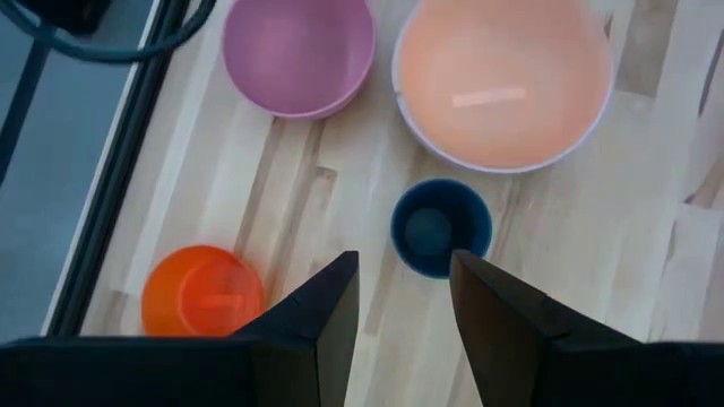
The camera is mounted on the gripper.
point (470, 141) further than 30 centimetres from cam
Yes.
the orange bowl seen at (201, 293) further than 100 centimetres from cam
No.
the blue cup seen at (440, 227) further than 20 centimetres from cam
Yes.
point (328, 244) further than 73 centimetres from cam
No.
